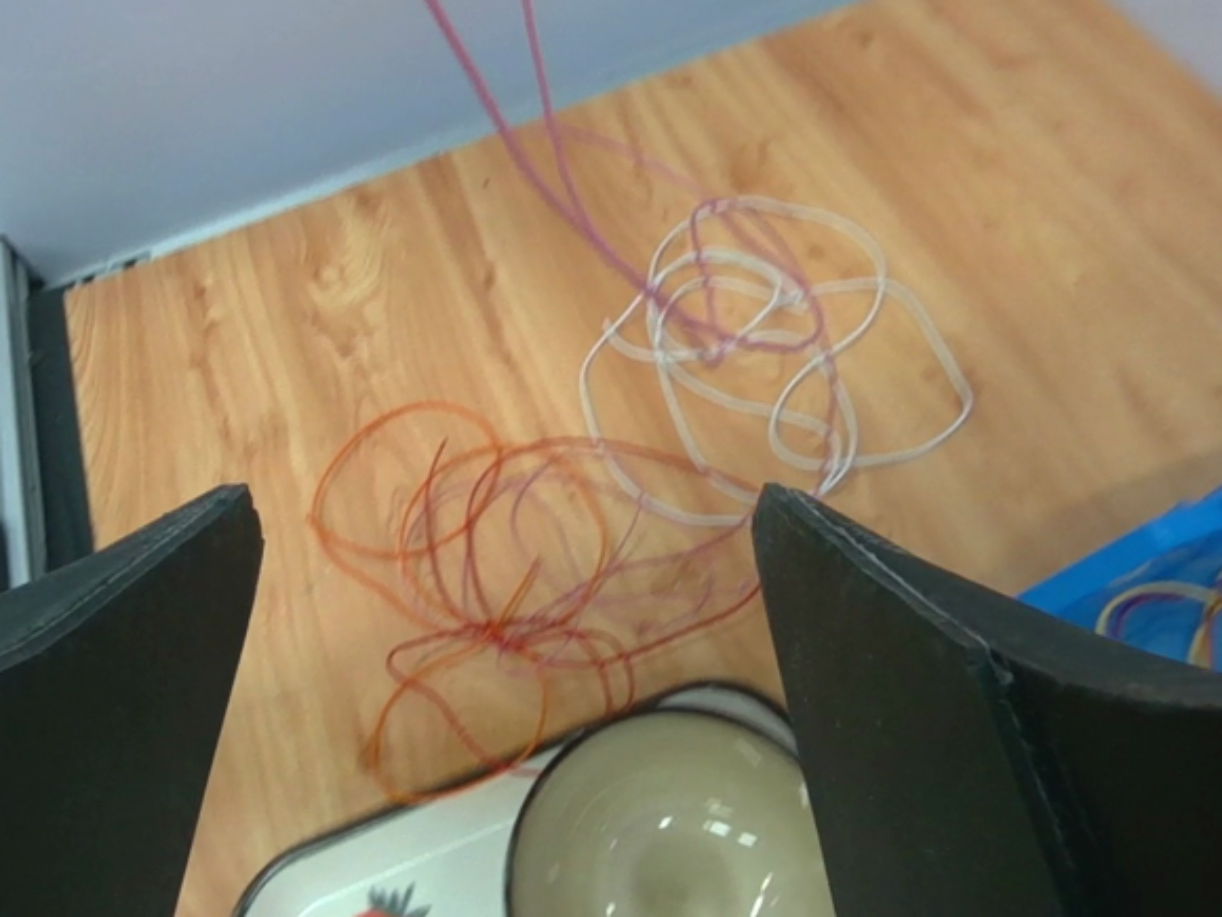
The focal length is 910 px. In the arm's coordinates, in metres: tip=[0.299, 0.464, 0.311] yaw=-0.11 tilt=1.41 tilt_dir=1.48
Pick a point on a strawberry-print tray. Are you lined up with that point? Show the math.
Strawberry-print tray: pixel (416, 863)
Spot straight below the gripper: (579, 754)
Offset right in the picture ≈ -0.076 m
Offset up in the picture ≈ -0.034 m
Picture right, in the arm's axes = (cos(yaw), sin(yaw)) = (cos(-0.11), sin(-0.11)) = (0.994, -0.110)
Picture up, in the arm's axes = (-sin(yaw), cos(yaw)) = (0.110, 0.994)
Move = offset right × picture right + offset up × picture up = -0.076 × (0.994, -0.110) + (-0.034) × (0.110, 0.994) = (-0.079, -0.025) m
New position = tip + move = (0.299, 0.464) + (-0.079, -0.025) = (0.220, 0.439) m
Distance to move = √((-0.079)² + (-0.025)²) = 0.083 m
Lined up (within 0.02 m)? 0.083 ≥ 0.02, so no
